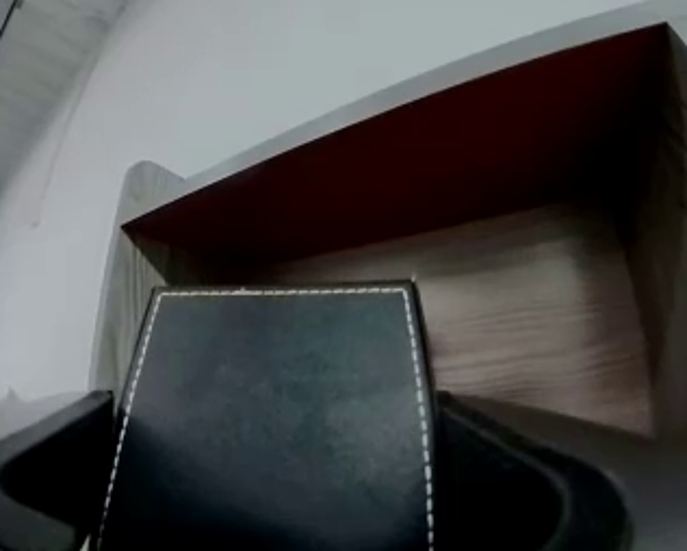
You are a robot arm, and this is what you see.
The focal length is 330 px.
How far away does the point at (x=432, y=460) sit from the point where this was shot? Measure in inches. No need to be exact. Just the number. 3
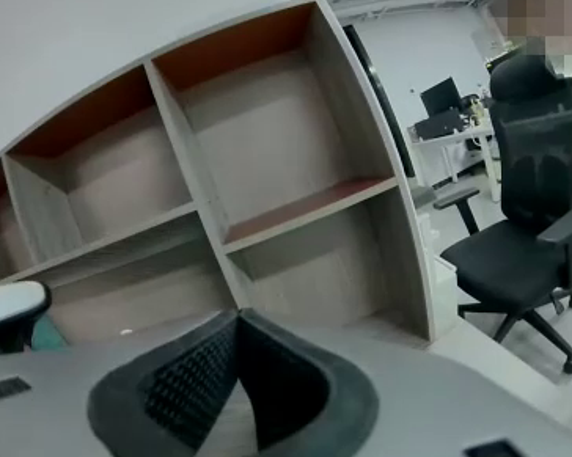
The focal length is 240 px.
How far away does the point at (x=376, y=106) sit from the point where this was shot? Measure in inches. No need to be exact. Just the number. 11
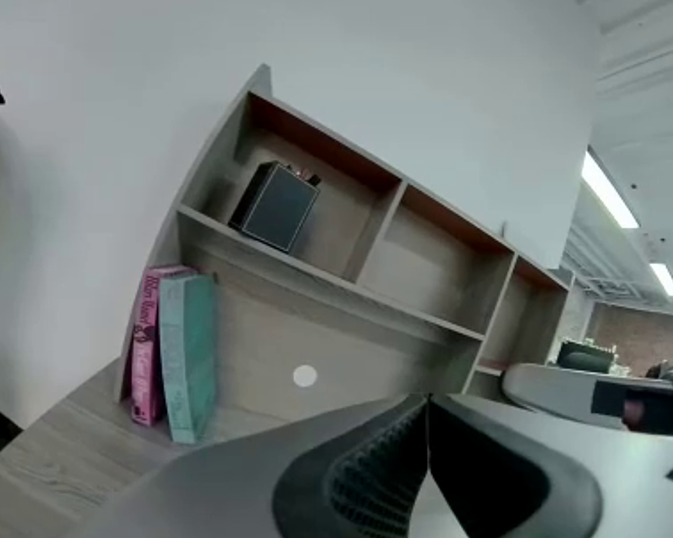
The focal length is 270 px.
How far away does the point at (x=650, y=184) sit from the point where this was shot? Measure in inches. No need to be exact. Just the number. 50
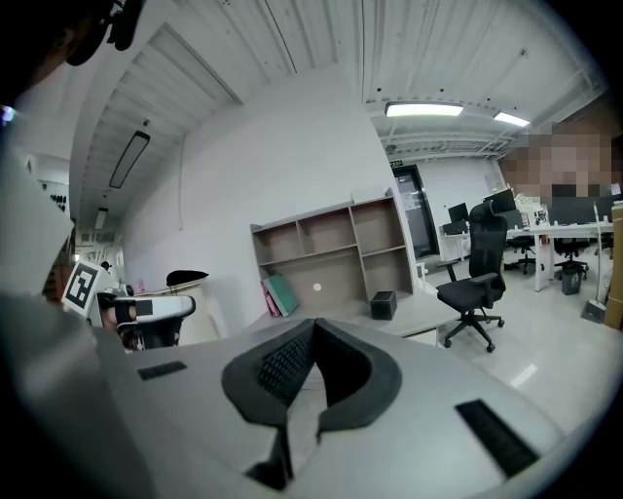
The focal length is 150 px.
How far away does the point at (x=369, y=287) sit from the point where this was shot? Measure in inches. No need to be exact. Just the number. 34
